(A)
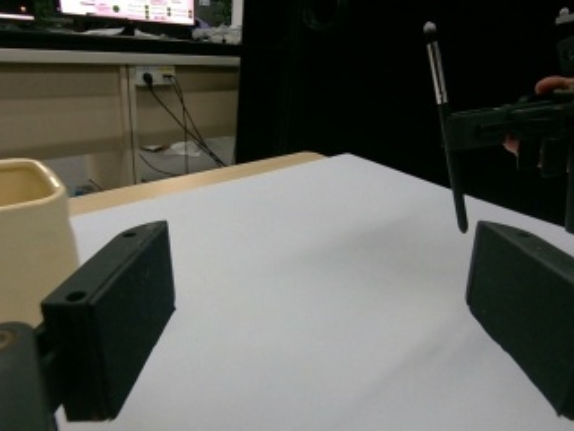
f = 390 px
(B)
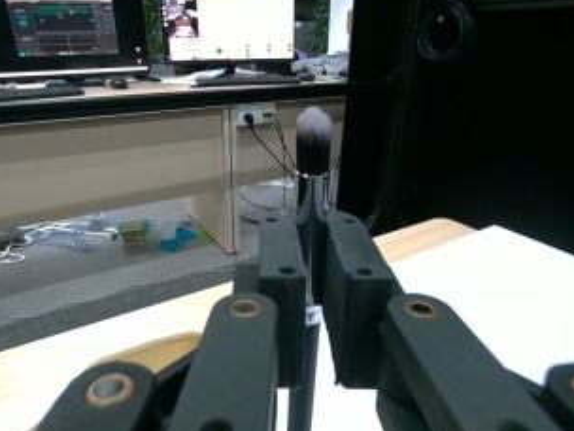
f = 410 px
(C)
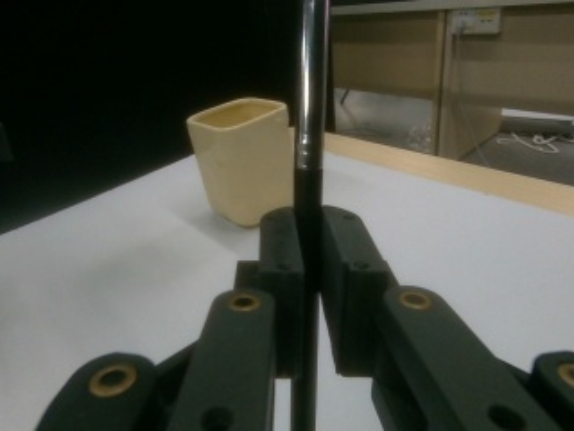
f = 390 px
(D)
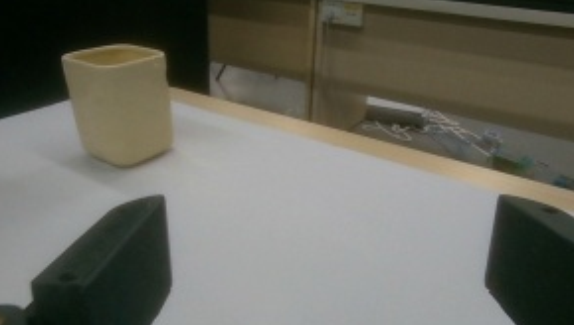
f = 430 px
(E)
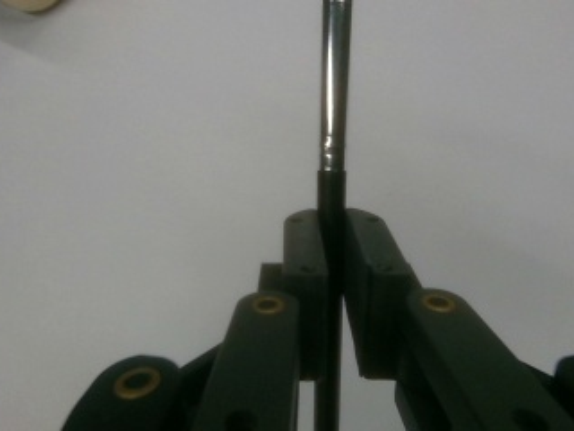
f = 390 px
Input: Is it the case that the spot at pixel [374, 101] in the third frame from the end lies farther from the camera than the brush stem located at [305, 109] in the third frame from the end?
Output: yes
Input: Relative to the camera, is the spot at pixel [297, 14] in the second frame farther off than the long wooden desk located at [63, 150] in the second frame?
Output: yes
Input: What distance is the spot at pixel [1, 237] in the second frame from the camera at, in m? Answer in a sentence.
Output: The scene depth at the spot at pixel [1, 237] in the second frame is 1.819 metres.
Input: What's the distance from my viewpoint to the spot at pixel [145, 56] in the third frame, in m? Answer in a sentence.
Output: The distance between the camera and the spot at pixel [145, 56] in the third frame comes out to 0.672 metres.
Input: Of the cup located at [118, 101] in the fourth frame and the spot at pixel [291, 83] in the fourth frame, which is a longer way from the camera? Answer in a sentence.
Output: Between the cup located at [118, 101] in the fourth frame and the spot at pixel [291, 83] in the fourth frame, the more distant from the lens is the spot at pixel [291, 83] in the fourth frame.
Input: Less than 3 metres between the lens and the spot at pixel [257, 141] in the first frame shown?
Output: yes
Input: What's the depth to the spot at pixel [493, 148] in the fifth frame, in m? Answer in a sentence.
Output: Looking through the camera, the spot at pixel [493, 148] in the fifth frame is about 0.220 metres away.
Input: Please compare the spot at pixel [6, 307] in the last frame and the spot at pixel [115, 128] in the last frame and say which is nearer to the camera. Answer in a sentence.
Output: In the comparison between the spot at pixel [6, 307] in the last frame and the spot at pixel [115, 128] in the last frame, the closer to the camera is the spot at pixel [6, 307] in the last frame.
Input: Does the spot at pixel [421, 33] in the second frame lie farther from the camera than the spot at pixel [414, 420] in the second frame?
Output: yes
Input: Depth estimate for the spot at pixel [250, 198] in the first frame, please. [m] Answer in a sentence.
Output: Measured from the camera, the spot at pixel [250, 198] in the first frame is 0.516 metres away.
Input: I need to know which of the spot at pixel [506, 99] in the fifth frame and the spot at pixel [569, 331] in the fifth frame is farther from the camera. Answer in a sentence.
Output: Looking at the spot at pixel [506, 99] in the fifth frame and the spot at pixel [569, 331] in the fifth frame, the one further back is the spot at pixel [506, 99] in the fifth frame.
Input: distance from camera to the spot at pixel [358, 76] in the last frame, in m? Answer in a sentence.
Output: The z-distance from the camera to the spot at pixel [358, 76] in the last frame is 0.250 metres.
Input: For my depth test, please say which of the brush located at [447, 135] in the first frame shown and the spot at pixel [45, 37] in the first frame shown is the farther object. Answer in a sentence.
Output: Checking the brush located at [447, 135] in the first frame shown against the spot at pixel [45, 37] in the first frame shown, the farther from the camera turns out to be the spot at pixel [45, 37] in the first frame shown.
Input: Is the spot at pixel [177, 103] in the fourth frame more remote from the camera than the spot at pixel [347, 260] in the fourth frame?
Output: yes
